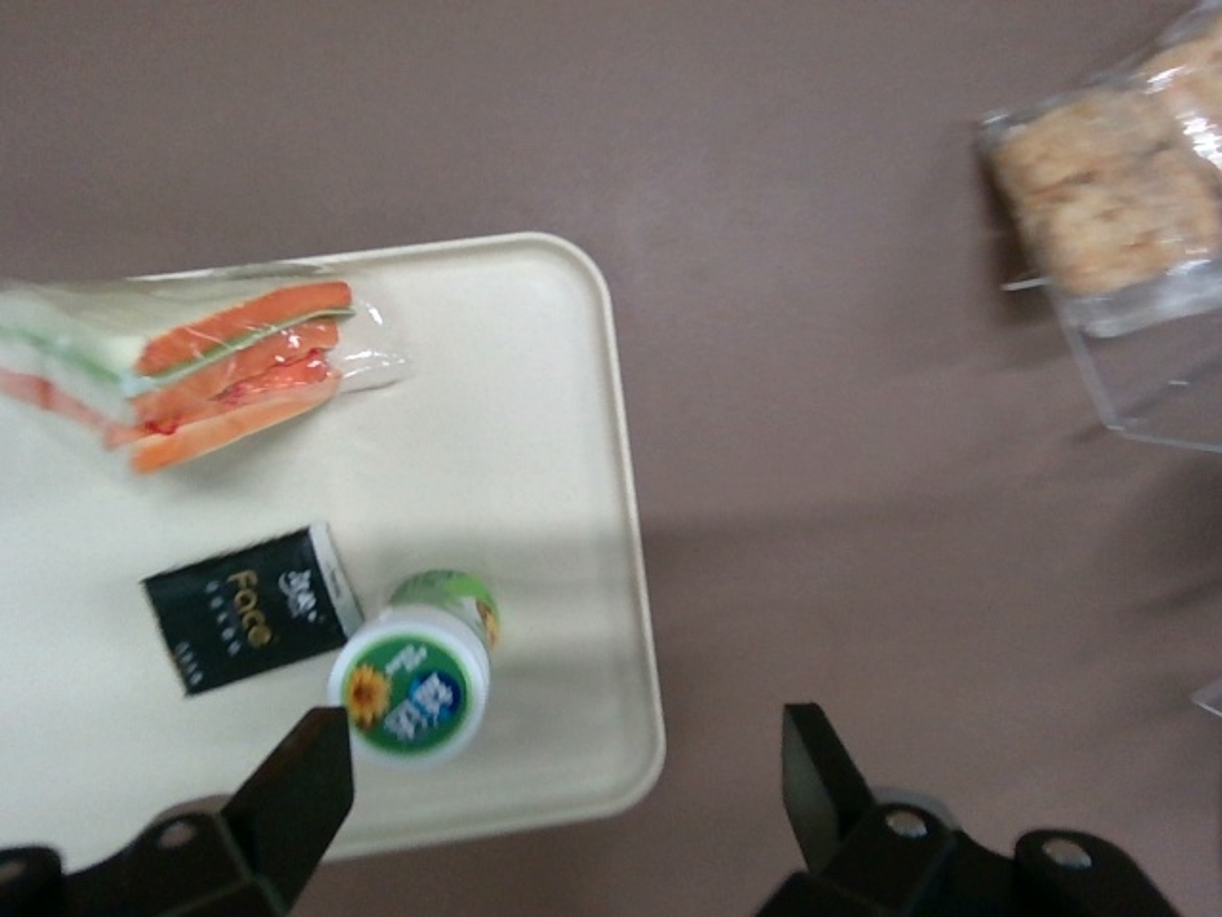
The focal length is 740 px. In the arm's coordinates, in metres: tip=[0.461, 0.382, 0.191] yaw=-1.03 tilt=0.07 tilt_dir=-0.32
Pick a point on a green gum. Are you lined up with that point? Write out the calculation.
Green gum: pixel (411, 677)
Going straight down, the gripper lands at: (579, 542)
Offset right in the picture ≈ -0.058 m
Offset up in the picture ≈ -0.028 m
Picture right, in the arm's axes = (cos(yaw), sin(yaw)) = (cos(-1.03), sin(-1.03)) = (0.515, -0.857)
Picture up, in the arm's axes = (-sin(yaw), cos(yaw)) = (0.857, 0.515)
Move = offset right × picture right + offset up × picture up = -0.058 × (0.515, -0.857) + (-0.028) × (0.857, 0.515) = (-0.054, 0.035) m
Goal = tip + move = (0.461, 0.382) + (-0.054, 0.035) = (0.407, 0.417) m
Length of the move = √((-0.054)² + 0.035²) = 0.064 m
Lined up (within 0.02 m)? 0.064 ≥ 0.02, so no
